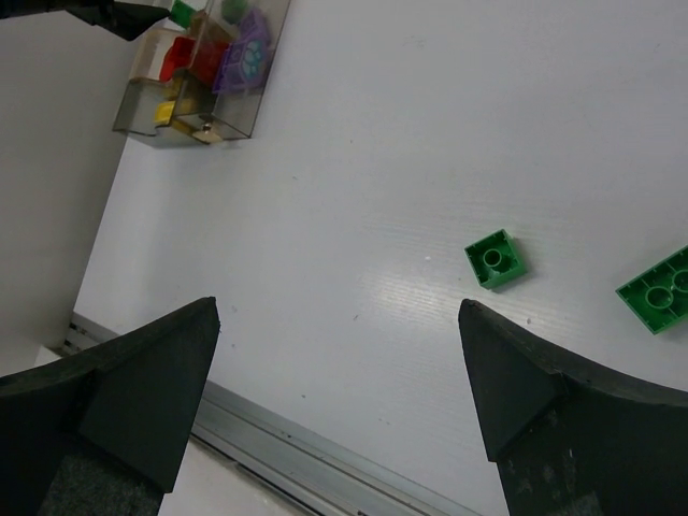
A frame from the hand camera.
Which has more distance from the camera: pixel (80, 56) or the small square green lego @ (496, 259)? pixel (80, 56)
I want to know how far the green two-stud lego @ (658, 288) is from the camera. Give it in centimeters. 23.8 cm
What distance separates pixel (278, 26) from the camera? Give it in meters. 0.541 m
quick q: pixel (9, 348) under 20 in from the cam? no
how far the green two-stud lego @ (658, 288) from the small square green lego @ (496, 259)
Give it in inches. 3.9 in
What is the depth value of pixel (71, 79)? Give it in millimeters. 695 mm
